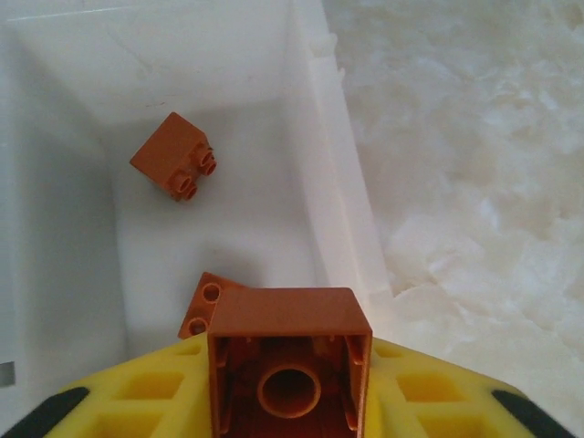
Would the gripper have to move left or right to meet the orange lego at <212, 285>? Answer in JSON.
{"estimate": "left"}

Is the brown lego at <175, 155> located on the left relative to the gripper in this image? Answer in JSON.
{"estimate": true}

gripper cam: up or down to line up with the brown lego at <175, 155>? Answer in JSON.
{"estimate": "up"}

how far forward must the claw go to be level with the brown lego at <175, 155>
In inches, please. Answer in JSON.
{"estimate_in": 3.5}

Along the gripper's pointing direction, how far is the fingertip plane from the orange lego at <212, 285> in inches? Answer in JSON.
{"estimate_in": 2.5}

